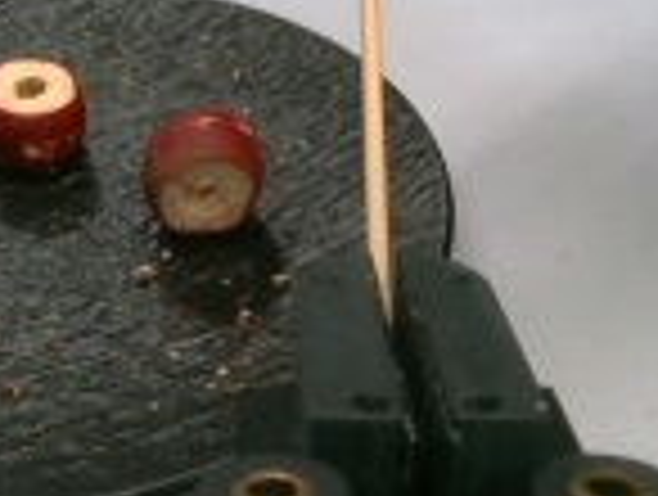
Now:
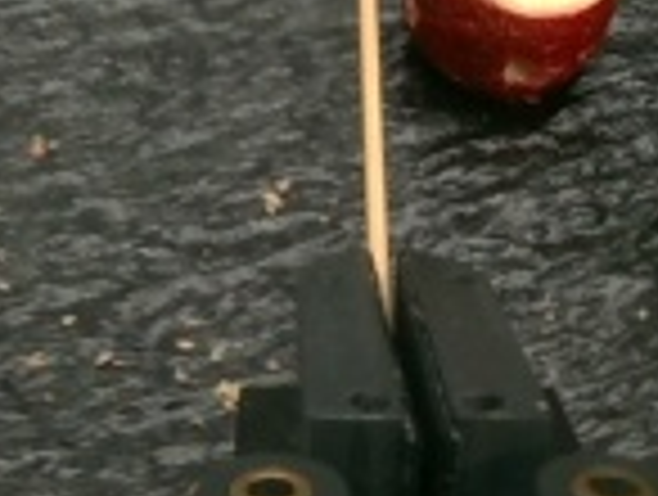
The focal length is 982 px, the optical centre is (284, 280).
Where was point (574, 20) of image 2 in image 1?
[55, 114]
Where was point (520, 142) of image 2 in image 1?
[46, 190]
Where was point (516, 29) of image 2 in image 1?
[22, 123]
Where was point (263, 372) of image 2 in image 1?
out of view
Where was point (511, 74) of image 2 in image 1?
[28, 151]
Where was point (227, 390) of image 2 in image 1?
out of view
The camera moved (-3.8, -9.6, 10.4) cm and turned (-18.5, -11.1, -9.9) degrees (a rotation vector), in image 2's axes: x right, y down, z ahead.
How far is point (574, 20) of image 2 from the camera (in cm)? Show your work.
In image 1: (55, 114)
Lens distortion: small
With the camera's turn undone = (55, 114) rotated by (18.5, 11.1, 9.9) degrees = (298, -260)
Shift in y = -260 - 20 = -280 px
Pixels from centre = -260 - 280 = -540 px
Depth = (focal length × move down - pixels from centre × move ahead) / shift = (982 × (-9.6) - (-540) × 10.4) / (-280) = (-9427.2 - (-5616)) / (-280) = -3811.2 / (-280) = 13.6 cm
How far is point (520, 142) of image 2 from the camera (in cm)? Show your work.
In image 1: (46, 190)
Lens distortion: small
With the camera's turn undone = (46, 190) rotated by (18.5, 11.1, 9.9) degrees = (278, -171)
Shift in y = -171 - 142 = -313 px
Pixels from centre = -171 - 280 = -451 px
Depth = (focal length × move down - pixels from centre × move ahead) / shift = (982 × (-9.6) - (-451) × 10.4) / (-313) = (-9427.2 - (-4690.4)) / (-313) = -4736.8 / (-313) = 15.1 cm
